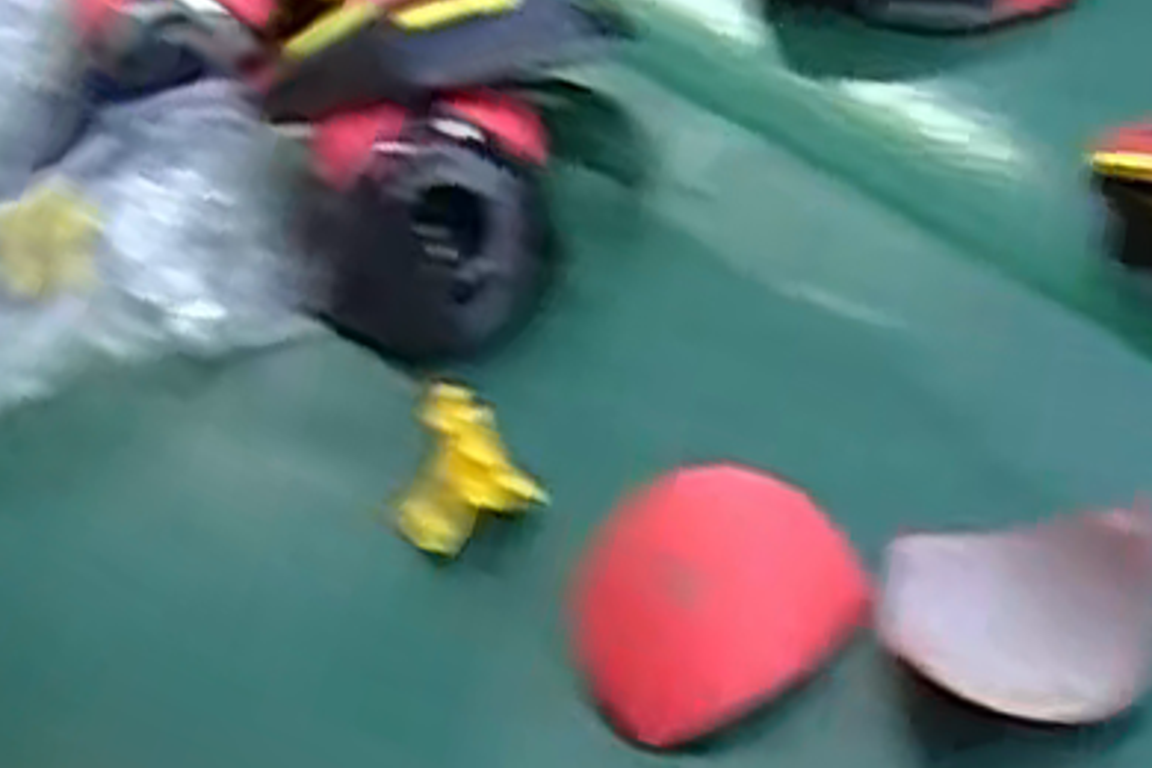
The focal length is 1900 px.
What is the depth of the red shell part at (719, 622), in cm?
41.7
